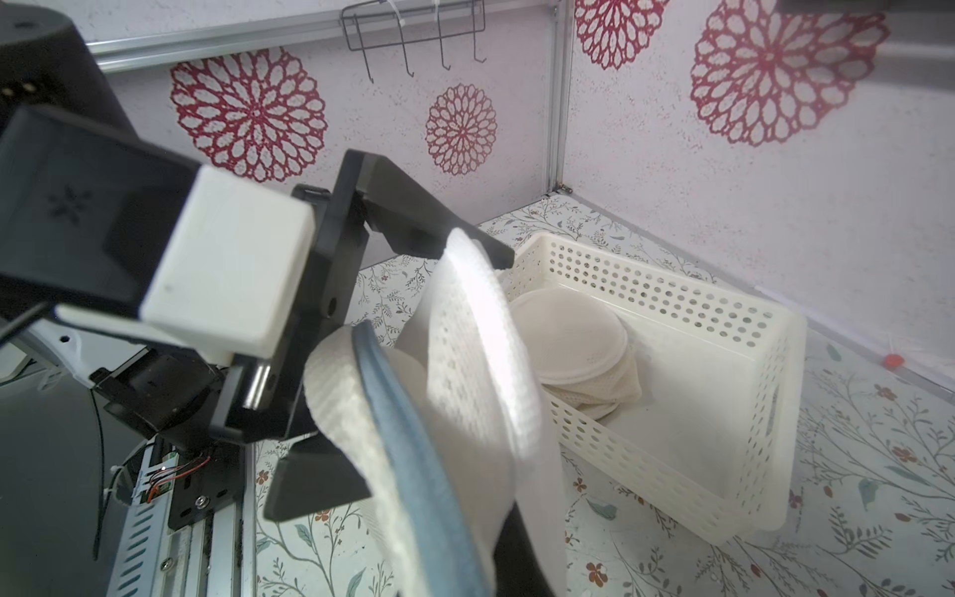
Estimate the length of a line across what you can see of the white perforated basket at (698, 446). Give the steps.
Physical size ~ 25.7 cm
Edges: (617, 480), (680, 275)
Apparent size = sqrt((680 - 617)**2 + (480 - 275)**2) = 214 px
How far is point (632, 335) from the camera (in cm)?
47.7
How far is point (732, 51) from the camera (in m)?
0.475
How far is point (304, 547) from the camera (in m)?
0.330
